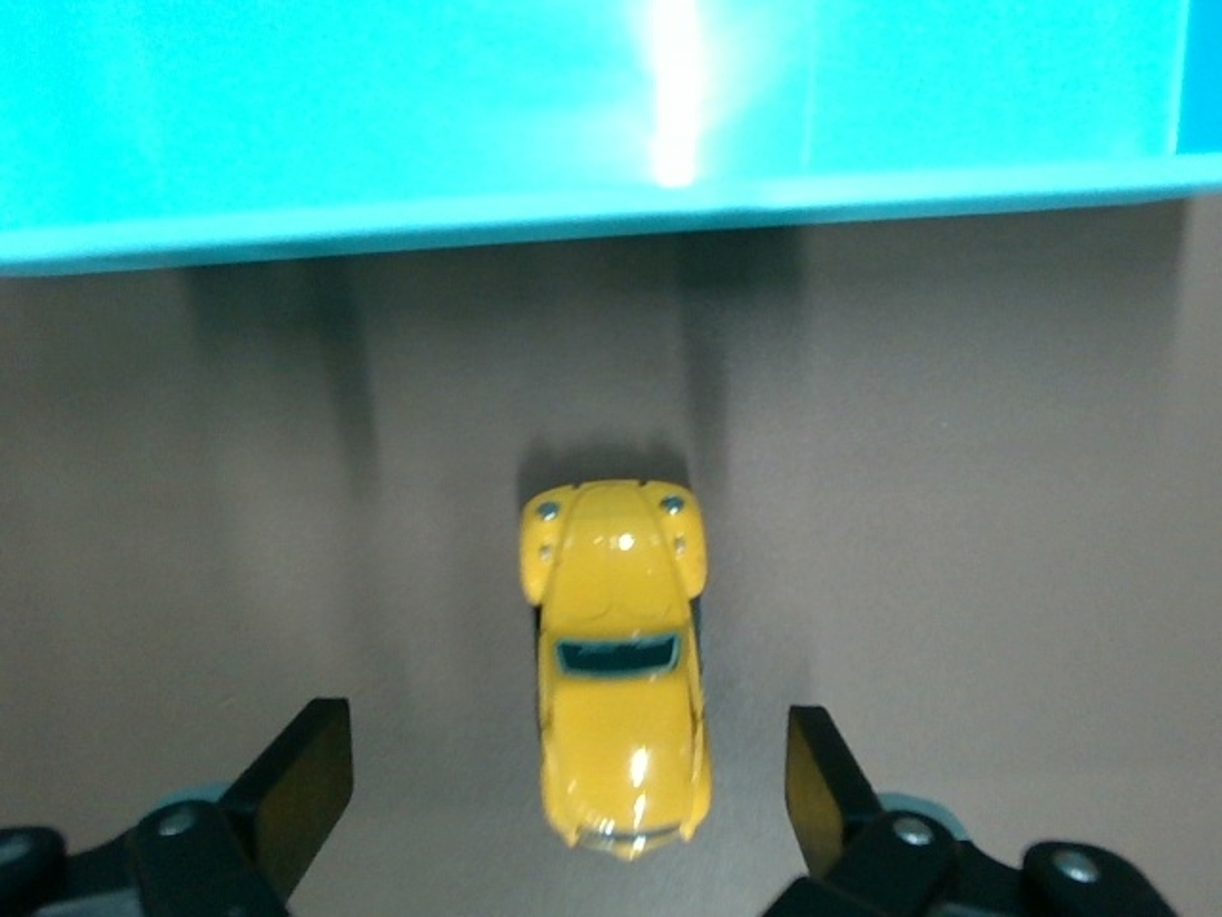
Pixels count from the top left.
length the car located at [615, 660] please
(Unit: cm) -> 9.0 cm
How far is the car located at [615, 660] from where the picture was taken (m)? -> 0.171 m
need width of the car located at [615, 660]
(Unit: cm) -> 3.9 cm
